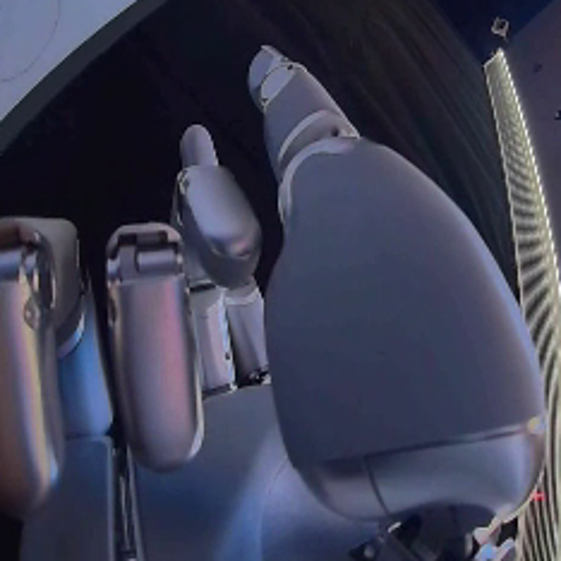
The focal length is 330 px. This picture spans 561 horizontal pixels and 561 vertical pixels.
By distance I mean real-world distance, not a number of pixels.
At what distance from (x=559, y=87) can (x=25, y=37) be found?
2520mm

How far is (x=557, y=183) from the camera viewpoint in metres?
1.300

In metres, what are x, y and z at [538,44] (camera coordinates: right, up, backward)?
(2.060, 1.379, -1.738)

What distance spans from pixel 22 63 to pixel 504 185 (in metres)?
2.155

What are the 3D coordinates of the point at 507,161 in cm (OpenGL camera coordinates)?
(144.4, 54.0, -167.8)

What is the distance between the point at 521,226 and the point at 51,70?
75.17 inches

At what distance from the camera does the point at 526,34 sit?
1893 mm

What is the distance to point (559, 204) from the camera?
124.8 cm

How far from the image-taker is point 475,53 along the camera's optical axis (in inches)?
84.13

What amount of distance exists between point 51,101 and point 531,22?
3.310 metres

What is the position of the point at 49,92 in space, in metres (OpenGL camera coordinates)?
(-0.212, 0.124, -0.225)

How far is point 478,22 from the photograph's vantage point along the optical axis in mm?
2017

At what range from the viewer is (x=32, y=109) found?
215 millimetres

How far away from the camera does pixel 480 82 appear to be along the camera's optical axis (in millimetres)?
2035

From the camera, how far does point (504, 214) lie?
152.2cm

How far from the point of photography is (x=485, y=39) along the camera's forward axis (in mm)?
2065

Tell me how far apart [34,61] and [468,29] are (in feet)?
9.822

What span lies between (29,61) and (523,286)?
1.756 metres
